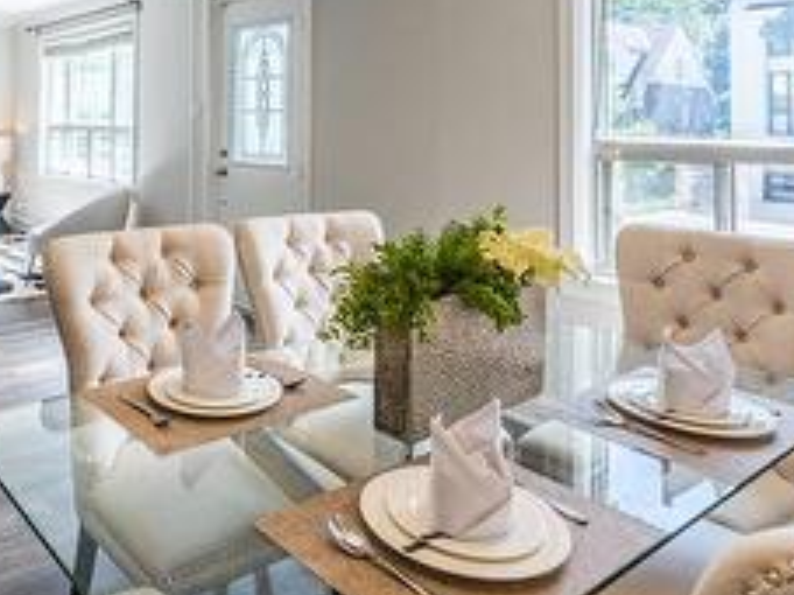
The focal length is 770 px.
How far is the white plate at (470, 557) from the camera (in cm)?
98.3
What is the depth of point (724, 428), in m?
1.45
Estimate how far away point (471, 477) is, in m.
1.00
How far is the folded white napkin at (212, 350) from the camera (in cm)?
150.6
